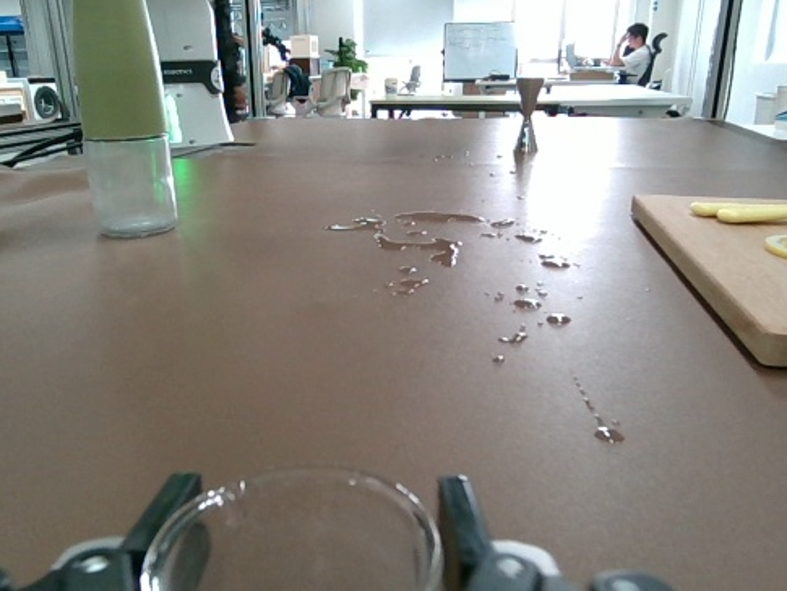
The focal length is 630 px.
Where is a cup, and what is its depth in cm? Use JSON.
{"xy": [307, 564], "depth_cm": 14.9}
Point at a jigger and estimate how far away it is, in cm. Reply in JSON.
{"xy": [531, 86], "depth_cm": 102.1}
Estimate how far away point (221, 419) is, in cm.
25.9
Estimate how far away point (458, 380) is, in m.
0.288
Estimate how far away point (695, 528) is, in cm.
19.2
